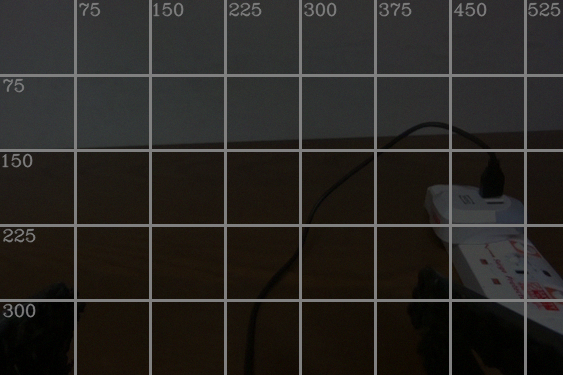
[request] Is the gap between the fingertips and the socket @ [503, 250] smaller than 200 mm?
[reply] no
